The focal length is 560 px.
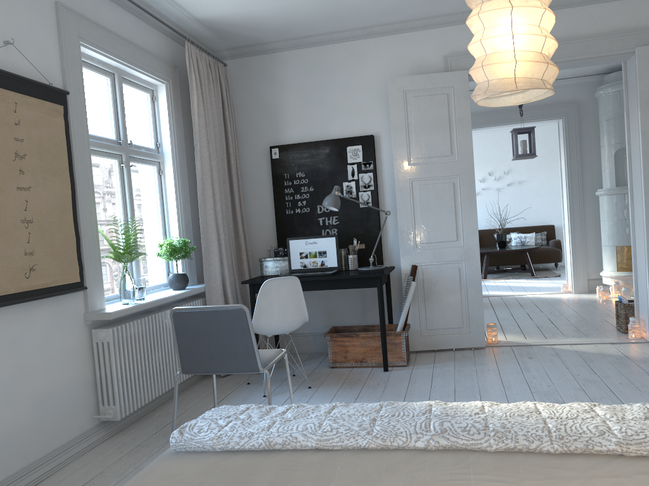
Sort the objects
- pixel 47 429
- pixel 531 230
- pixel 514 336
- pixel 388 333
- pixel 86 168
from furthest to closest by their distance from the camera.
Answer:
pixel 531 230
pixel 514 336
pixel 388 333
pixel 86 168
pixel 47 429

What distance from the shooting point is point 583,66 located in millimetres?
4692

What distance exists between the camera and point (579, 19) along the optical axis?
4516mm

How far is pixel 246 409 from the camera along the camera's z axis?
1757 mm

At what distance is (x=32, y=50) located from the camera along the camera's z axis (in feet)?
9.78

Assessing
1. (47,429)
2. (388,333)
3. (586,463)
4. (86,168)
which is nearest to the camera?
(586,463)

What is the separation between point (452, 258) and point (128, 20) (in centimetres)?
308

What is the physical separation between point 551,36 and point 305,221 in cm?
318

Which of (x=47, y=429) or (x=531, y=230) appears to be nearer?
(x=47, y=429)

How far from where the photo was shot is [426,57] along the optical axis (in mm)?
4795

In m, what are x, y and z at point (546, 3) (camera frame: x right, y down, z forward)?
(0.84, -0.95, 2.14)

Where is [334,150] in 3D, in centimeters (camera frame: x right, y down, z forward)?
(9, -91, 497)

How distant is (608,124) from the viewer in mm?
6880

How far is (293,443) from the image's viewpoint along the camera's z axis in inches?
58.4

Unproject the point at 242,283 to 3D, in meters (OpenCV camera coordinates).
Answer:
(-0.65, 0.24, 4.47)

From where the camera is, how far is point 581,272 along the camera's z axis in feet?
24.3

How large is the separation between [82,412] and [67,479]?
48 centimetres

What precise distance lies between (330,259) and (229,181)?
116 centimetres

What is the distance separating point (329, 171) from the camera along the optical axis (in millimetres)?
4990

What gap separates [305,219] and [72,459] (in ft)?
9.06

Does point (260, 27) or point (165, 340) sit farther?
point (260, 27)

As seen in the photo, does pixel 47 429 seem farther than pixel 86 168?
No

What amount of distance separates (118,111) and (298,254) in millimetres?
1789
